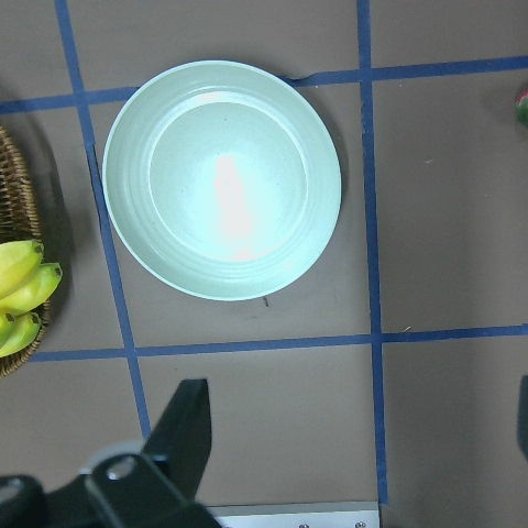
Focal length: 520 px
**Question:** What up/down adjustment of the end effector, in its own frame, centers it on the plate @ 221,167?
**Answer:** Up 6.0 centimeters.

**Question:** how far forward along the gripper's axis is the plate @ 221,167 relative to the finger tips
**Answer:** 29.4 centimeters.

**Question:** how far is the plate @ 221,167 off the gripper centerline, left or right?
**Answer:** Left 10.7 centimeters.

